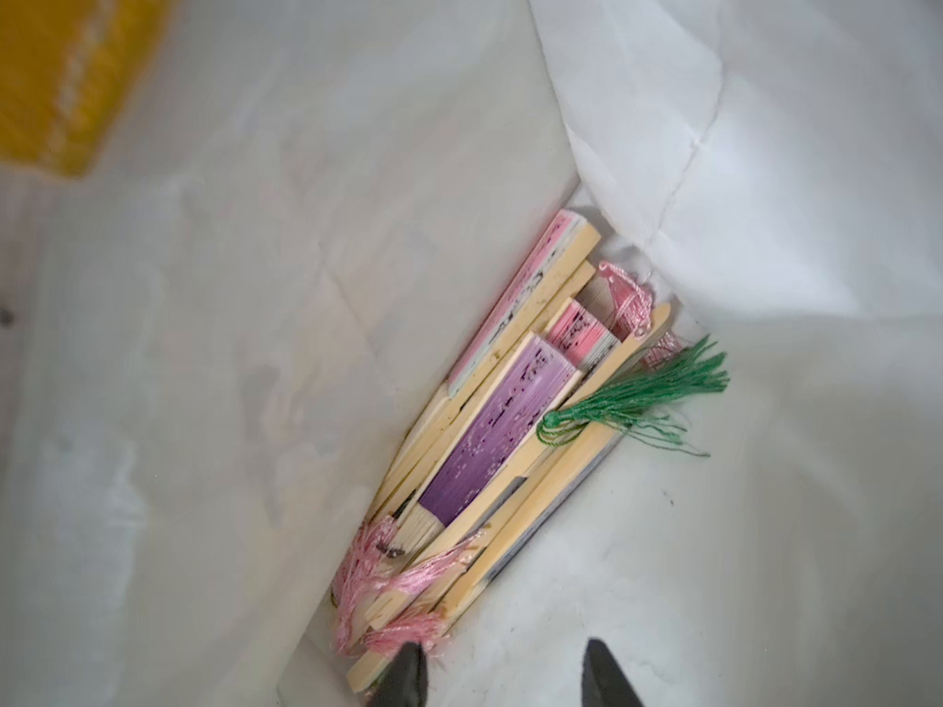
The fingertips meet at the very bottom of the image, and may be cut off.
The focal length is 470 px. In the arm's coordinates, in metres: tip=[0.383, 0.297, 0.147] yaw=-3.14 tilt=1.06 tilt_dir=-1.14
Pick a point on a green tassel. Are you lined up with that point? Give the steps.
Green tassel: pixel (638, 393)
Going straight down, the gripper lands at: (703, 664)
Offset right in the image: about -0.007 m
Offset up in the image: about 0.110 m
Image right, in the arm's axes = (cos(yaw), sin(yaw)) = (cos(-3.14), sin(-3.14)) = (-1.000, -0.002)
Image up, in the arm's axes = (-sin(yaw), cos(yaw)) = (0.002, -1.000)
Move = offset right * image right + offset up * image up = -0.007 * (-1.000, -0.002) + 0.110 * (0.002, -1.000) = (0.007, -0.110) m
Target = tip + move = (0.383, 0.297) + (0.007, -0.110) = (0.390, 0.187) m
Length of the move = sqrt(0.007^2 + (-0.110)^2) = 0.110 m
Lined up (within 0.02 m)? 0.110 >= 0.02, so no
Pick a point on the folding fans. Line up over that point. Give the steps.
Folding fans: pixel (508, 429)
Going straight down, the gripper lands at: (703, 664)
Offset right in the image: about -0.066 m
Offset up in the image: about 0.098 m
Image right, in the arm's axes = (cos(yaw), sin(yaw)) = (cos(-3.14), sin(-3.14)) = (-1.000, -0.002)
Image up, in the arm's axes = (-sin(yaw), cos(yaw)) = (0.002, -1.000)
Move = offset right * image right + offset up * image up = -0.066 * (-1.000, -0.002) + 0.098 * (0.002, -1.000) = (0.066, -0.098) m
Target = tip + move = (0.383, 0.297) + (0.066, -0.098) = (0.449, 0.199) m
Length of the move = sqrt(0.066^2 + (-0.098)^2) = 0.118 m
Lined up to begin with (within 0.02 m)? 0.118 >= 0.02, so no
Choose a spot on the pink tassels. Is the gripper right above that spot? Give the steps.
Pink tassels: pixel (359, 574)
Going straight down, the gripper lands at: (703, 664)
Offset right in the image: about -0.177 m
Offset up in the image: about 0.041 m
Image right, in the arm's axes = (cos(yaw), sin(yaw)) = (cos(-3.14), sin(-3.14)) = (-1.000, -0.002)
Image up, in the arm's axes = (-sin(yaw), cos(yaw)) = (0.002, -1.000)
Move = offset right * image right + offset up * image up = -0.177 * (-1.000, -0.002) + 0.041 * (0.002, -1.000) = (0.177, -0.041) m
Target = tip + move = (0.383, 0.297) + (0.177, -0.041) = (0.560, 0.256) m
Length of the move = sqrt(0.177^2 + (-0.041)^2) = 0.182 m
Lined up (within 0.02 m)? 0.182 >= 0.02, so no
